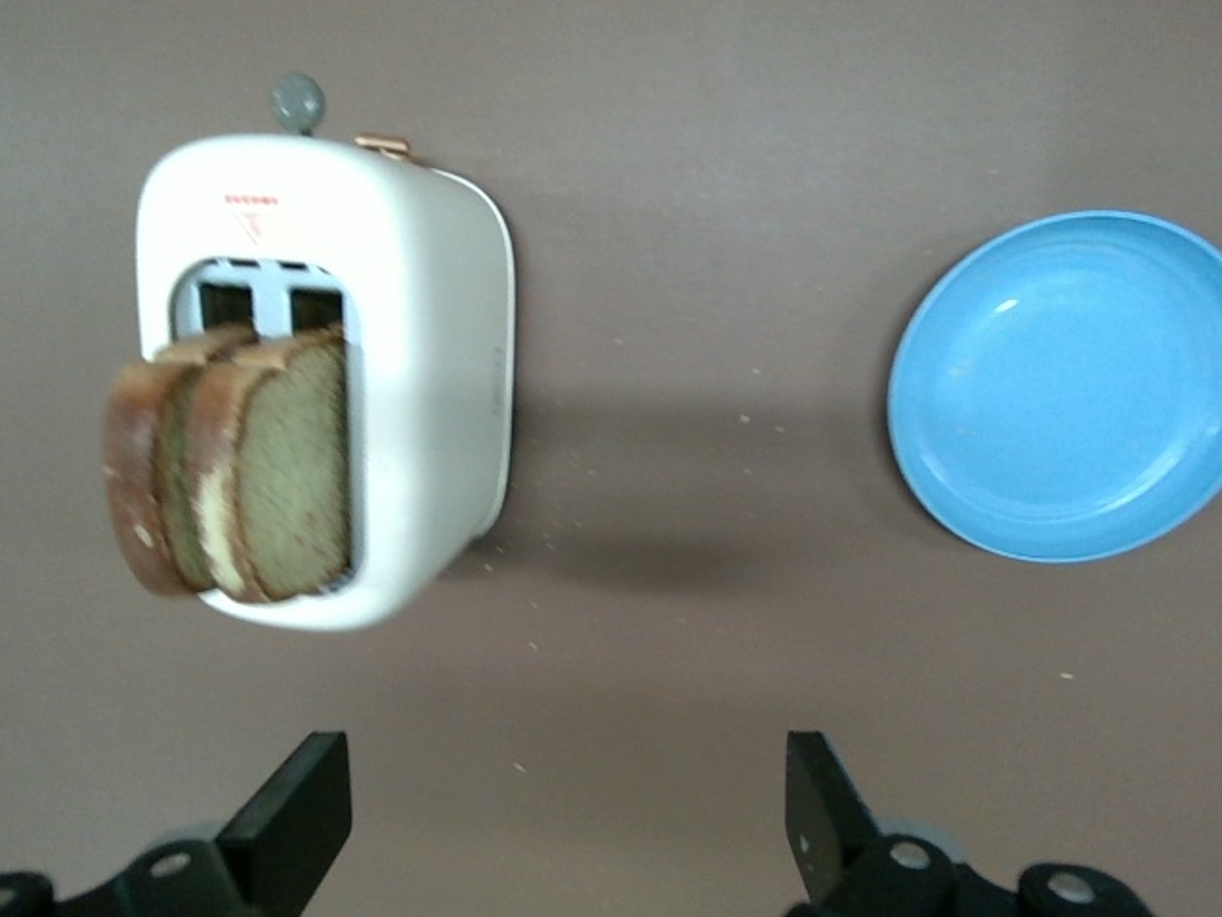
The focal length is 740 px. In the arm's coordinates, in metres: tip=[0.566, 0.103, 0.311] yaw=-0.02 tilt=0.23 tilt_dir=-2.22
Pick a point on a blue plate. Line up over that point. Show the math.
Blue plate: pixel (1054, 400)
Spot straight below the gripper: (669, 427)
Gap right in the image ≈ 0.227 m
Gap up in the image ≈ 0.019 m
Image right, in the arm's axes = (cos(yaw), sin(yaw)) = (cos(-0.02), sin(-0.02)) = (1.000, -0.020)
Image up, in the arm's axes = (-sin(yaw), cos(yaw)) = (0.020, 1.000)
Move = gap right × image right + gap up × image up = 0.227 × (1.000, -0.020) + 0.019 × (0.020, 1.000) = (0.227, 0.014) m
New position = tip + move = (0.566, 0.103) + (0.227, 0.014) = (0.793, 0.117) m
Distance to move = √(0.227² + 0.014²) = 0.227 m
Lined up to begin with (within 0.02 m)? 0.227 ≥ 0.02, so no
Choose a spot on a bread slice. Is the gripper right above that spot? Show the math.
Bread slice: pixel (270, 411)
Spot straight below the gripper: (669, 427)
Gap right in the image ≈ -0.136 m
Gap up in the image ≈ 0.052 m
Image right, in the arm's axes = (cos(yaw), sin(yaw)) = (cos(-0.02), sin(-0.02)) = (1.000, -0.020)
Image up, in the arm's axes = (-sin(yaw), cos(yaw)) = (0.020, 1.000)
Move = gap right × image right + gap up × image up = -0.136 × (1.000, -0.020) + 0.052 × (0.020, 1.000) = (-0.135, 0.055) m
New position = tip + move = (0.566, 0.103) + (-0.135, 0.055) = (0.431, 0.158) m
Distance to move = √((-0.135)² + 0.055²) = 0.146 m
Lined up (within 0.02 m)? 0.146 ≥ 0.02, so no
